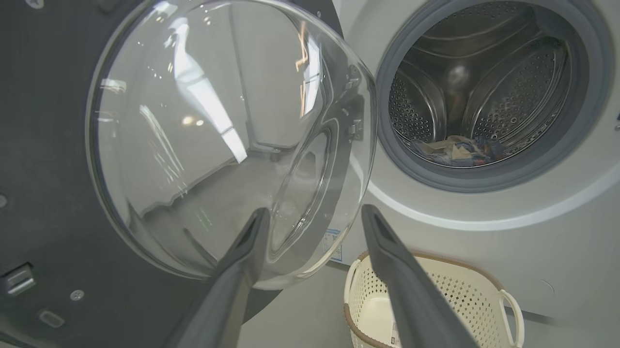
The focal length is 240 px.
**What is the range offset of the spot at pixel (479,73) behind the spot at pixel (322,325)? Roughly is fine.**
103 mm

**If I drew a straight line from the spot at pixel (489,53) to the spot at pixel (479,73), how long would it be? Roughly is fine.**
49 mm

**The spot at pixel (448,73) and the spot at pixel (460,273): which is further from the camera?**
the spot at pixel (448,73)

